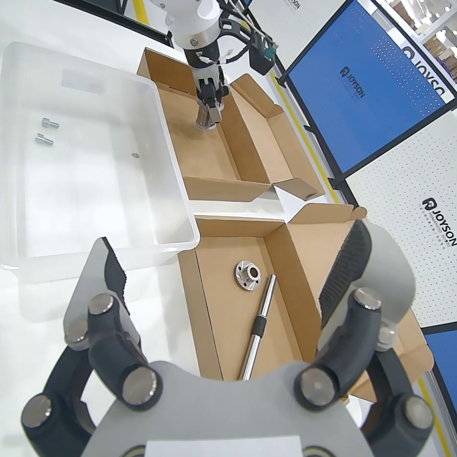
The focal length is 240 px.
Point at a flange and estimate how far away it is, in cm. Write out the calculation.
Position in the image: (247, 276)
Edge pixels: (247, 261), (247, 290)
Size in pixels = 290 − 261 = 29 px
Physical size ≈ 5.1 cm
Depth = focal length × physical size / size in pixels = 240 × 5.1 / 29 = 42.2 cm
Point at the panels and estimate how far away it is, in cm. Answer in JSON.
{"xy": [403, 190], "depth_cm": 188.6}
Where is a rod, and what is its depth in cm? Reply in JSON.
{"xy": [261, 321], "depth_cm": 37.7}
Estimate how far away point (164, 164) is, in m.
0.35
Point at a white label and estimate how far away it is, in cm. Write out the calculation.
Position in the image: (227, 455)
Edge pixels: (144, 454), (302, 454)
Size in pixels = 302 − 144 = 158 px
Physical size ≈ 3.2 cm
Depth = focal length × physical size / size in pixels = 240 × 3.2 / 158 = 4.9 cm
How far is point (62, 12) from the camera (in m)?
0.52
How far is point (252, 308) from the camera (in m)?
0.40
